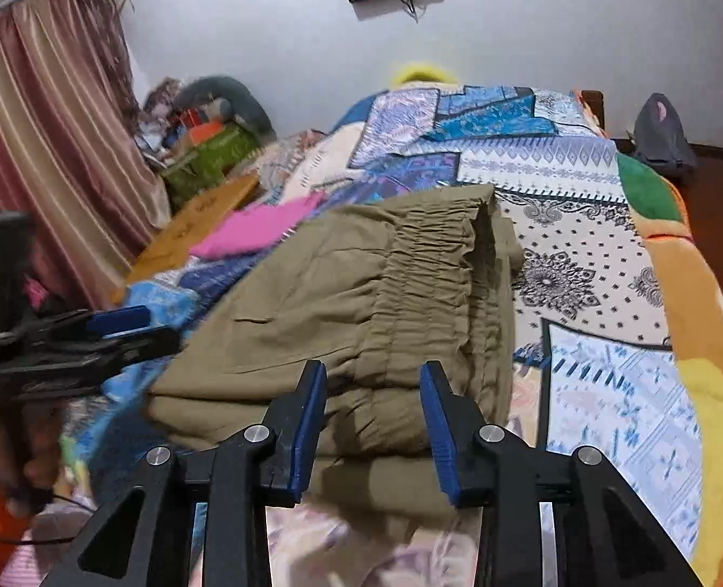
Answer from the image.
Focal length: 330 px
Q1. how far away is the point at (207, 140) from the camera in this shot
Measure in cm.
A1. 148.2 centimeters

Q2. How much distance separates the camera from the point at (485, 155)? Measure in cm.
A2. 40.4 centimeters

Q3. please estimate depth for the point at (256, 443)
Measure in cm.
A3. 7.3 centimeters

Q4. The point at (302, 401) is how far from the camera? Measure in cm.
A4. 9.6 centimeters

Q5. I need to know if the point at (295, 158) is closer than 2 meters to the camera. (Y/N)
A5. Y

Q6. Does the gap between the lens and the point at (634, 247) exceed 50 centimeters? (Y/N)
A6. N

